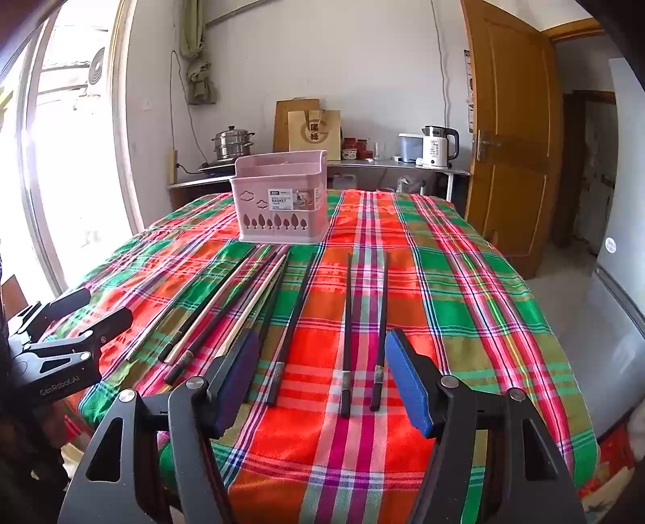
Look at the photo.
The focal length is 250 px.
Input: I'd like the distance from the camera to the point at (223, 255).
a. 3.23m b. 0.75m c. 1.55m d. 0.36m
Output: d
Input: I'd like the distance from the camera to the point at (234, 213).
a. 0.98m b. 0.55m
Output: b
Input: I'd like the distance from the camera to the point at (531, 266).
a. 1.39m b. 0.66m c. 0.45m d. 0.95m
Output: a
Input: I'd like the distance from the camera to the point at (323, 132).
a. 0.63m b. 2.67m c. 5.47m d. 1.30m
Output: d
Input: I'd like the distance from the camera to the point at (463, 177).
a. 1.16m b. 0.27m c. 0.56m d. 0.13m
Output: a
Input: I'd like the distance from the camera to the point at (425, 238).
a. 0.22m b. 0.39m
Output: b
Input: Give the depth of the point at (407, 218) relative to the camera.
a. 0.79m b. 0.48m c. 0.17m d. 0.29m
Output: b
